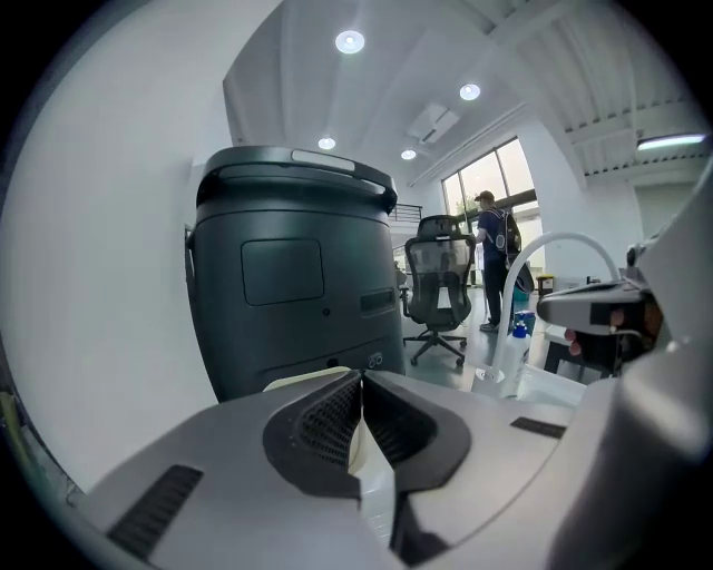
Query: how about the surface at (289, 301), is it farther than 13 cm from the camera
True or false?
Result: True
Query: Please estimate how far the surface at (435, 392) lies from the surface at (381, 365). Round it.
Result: About 41 cm
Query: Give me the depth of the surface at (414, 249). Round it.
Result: About 117 cm
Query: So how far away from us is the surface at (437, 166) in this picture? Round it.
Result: About 456 cm
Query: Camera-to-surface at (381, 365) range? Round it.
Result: About 44 cm
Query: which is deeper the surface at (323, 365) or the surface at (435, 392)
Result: The surface at (323, 365)
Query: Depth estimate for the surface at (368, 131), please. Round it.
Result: About 414 cm
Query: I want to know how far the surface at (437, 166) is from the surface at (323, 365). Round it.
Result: About 651 cm
